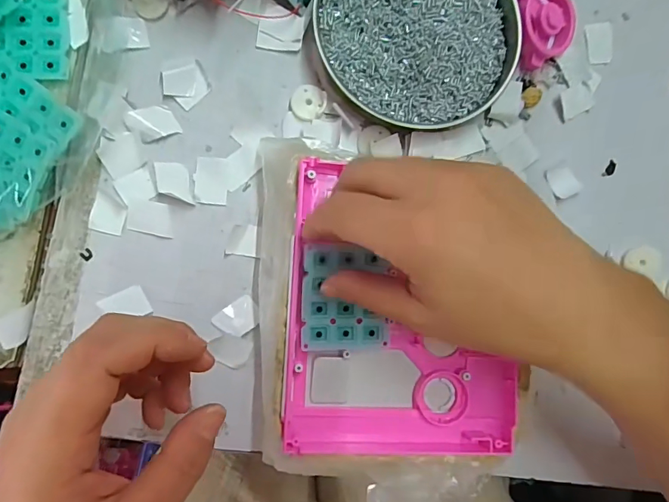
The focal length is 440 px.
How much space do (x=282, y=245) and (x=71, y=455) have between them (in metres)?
0.140

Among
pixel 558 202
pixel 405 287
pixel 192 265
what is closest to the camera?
pixel 405 287

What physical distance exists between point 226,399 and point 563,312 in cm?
20.5

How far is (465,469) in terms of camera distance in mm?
262

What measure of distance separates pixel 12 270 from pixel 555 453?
36.6 centimetres

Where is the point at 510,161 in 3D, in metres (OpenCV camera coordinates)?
(0.126, -0.064, 0.314)

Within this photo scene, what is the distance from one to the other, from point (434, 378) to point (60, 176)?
0.856 feet

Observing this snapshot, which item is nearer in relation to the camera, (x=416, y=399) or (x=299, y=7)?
(x=416, y=399)

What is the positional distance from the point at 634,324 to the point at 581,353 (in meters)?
0.023

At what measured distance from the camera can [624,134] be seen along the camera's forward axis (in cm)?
32.9

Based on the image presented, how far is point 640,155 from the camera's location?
1.075 feet

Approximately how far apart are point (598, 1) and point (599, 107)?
3.17 inches

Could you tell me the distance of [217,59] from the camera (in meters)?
0.290

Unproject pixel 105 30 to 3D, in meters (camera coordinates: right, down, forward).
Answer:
(-0.144, -0.138, 0.277)

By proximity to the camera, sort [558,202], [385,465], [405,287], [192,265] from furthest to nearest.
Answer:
1. [558,202]
2. [192,265]
3. [385,465]
4. [405,287]

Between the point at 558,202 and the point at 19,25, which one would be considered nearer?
the point at 19,25

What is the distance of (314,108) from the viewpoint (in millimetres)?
291

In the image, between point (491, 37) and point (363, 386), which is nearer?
point (363, 386)

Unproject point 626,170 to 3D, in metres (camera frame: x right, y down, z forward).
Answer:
(0.216, -0.060, 0.326)

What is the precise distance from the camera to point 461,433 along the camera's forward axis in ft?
0.863

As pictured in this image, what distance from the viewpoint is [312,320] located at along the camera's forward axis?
0.244 metres

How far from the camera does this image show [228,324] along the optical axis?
0.906 feet

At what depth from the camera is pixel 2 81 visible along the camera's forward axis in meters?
0.247
